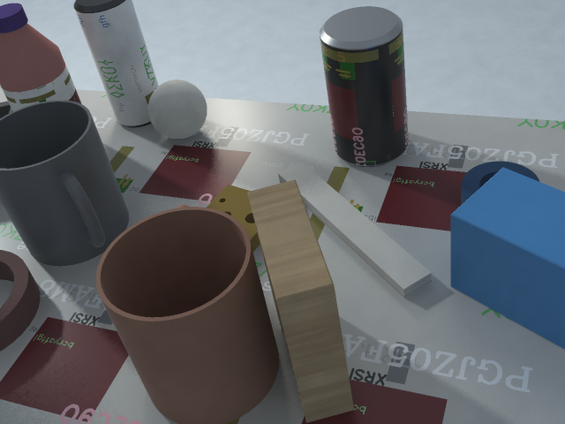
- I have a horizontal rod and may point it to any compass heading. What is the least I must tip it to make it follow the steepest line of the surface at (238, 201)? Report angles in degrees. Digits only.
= 0
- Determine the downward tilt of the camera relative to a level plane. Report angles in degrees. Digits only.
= 41
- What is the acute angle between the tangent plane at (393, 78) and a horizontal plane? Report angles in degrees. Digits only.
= 90
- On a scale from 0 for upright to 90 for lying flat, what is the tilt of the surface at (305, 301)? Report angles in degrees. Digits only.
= 0
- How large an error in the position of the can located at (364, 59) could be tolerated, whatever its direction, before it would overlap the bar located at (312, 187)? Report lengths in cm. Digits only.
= 3.2
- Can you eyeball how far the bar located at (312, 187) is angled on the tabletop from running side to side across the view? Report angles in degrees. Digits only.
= 59
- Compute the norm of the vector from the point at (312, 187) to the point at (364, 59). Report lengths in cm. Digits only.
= 11.5
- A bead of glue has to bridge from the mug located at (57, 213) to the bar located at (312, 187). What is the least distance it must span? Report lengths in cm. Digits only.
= 13.5
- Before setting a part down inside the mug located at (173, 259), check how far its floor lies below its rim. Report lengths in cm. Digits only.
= 10.2
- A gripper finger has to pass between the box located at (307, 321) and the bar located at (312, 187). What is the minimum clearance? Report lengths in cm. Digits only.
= 5.0
